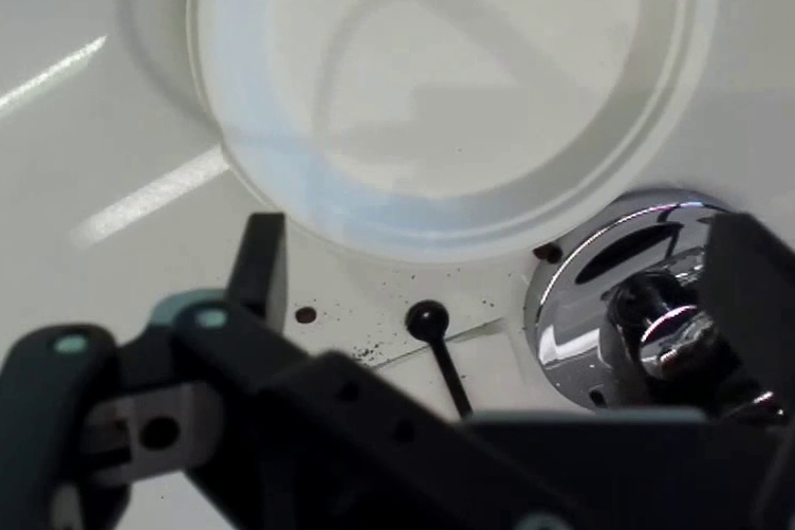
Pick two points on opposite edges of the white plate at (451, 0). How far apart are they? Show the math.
Actual span ≈ 22.9 cm
Edge pixels: (188, 22), (713, 22)
Apparent span = 713 - 188 = 525 px
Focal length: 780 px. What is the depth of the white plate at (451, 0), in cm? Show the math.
Depth = focal length * actual span / apparent span = 780 * 22.9 / 525 = 34.0 cm
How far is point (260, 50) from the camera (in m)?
0.33
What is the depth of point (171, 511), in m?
0.42
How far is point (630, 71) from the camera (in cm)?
35.3
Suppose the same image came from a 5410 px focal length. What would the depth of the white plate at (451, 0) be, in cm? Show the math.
Depth = focal length * actual span / apparent span = 5410 * 22.9 / 525 = 236.0 cm
